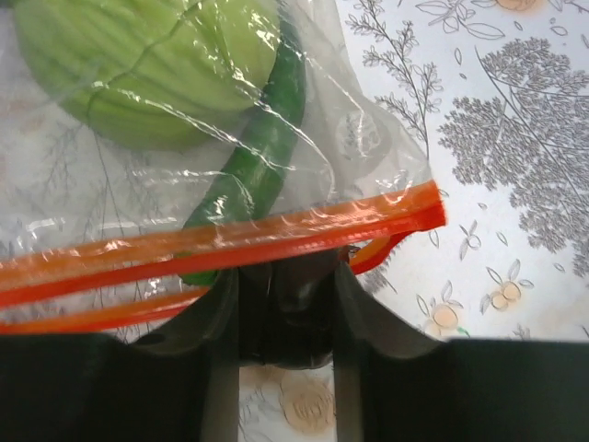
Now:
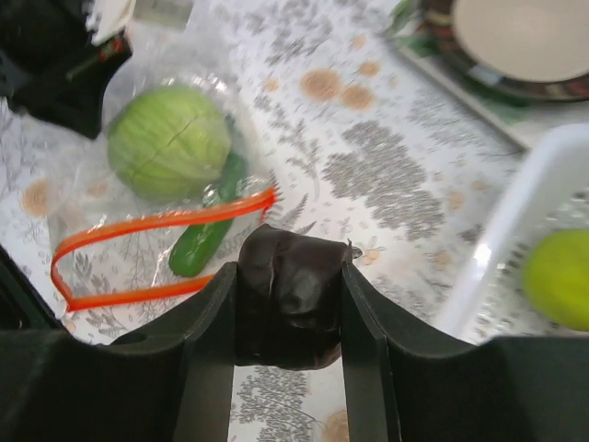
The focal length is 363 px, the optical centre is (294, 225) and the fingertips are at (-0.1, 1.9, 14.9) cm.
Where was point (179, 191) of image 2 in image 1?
[189, 135]
